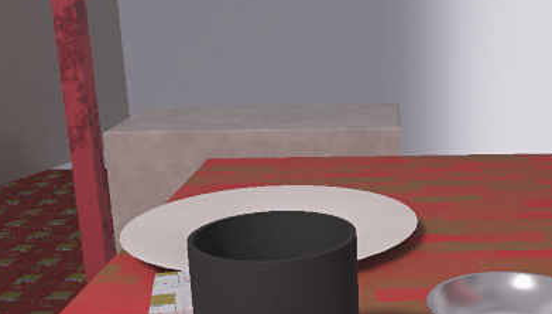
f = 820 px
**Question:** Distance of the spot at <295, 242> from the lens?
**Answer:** 18.4 in

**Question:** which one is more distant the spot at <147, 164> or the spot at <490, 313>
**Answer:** the spot at <147, 164>

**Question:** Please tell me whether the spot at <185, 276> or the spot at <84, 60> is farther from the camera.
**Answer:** the spot at <84, 60>

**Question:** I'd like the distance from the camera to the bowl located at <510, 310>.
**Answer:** 22.0 in

